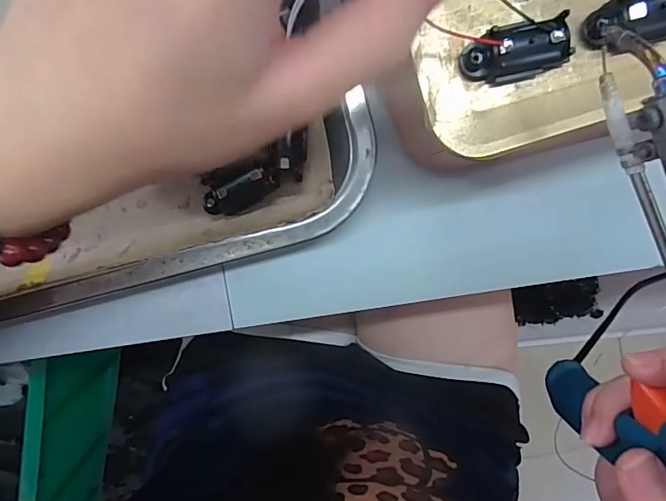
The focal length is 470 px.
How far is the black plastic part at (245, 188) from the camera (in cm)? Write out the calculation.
Endpoints: (203, 209), (276, 175)
Real size ≈ 3.8 cm
Apparent size = √((276 - 203)² + (209 - 175)²) = 81 px
Distance from the camera = focal length × real size / apparent size = 470 × 3.8 / 81 = 22.0 cm
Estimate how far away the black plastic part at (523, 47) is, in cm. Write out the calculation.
Endpoints: (458, 66), (571, 39)
Real size ≈ 4.0 cm
Apparent size = √((571 - 458)² + (66 - 39)²) = 116 px
Distance from the camera = focal length × real size / apparent size = 470 × 4.0 / 116 = 16.2 cm
